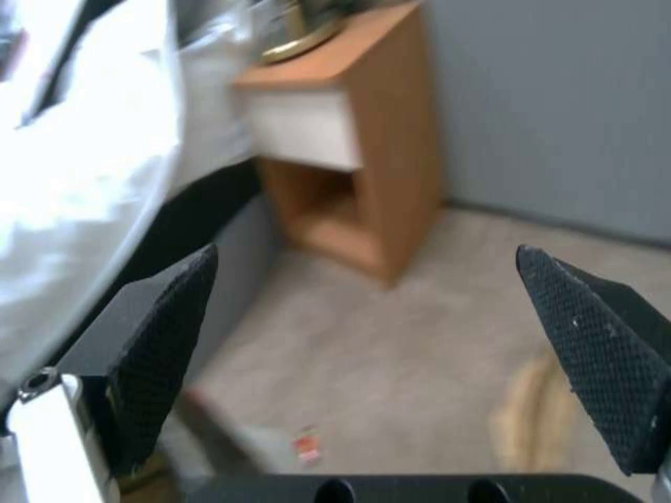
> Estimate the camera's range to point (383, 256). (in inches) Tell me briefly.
The photo places point (383, 256) at a depth of 33.3 inches.
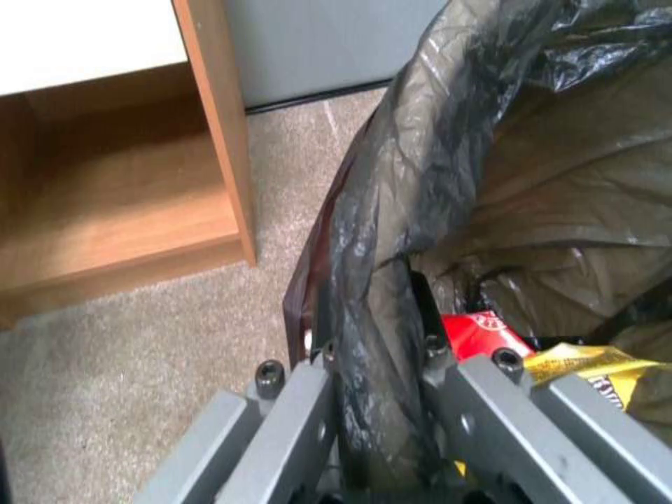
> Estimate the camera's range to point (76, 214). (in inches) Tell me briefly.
The photo places point (76, 214) at a depth of 21.4 inches.
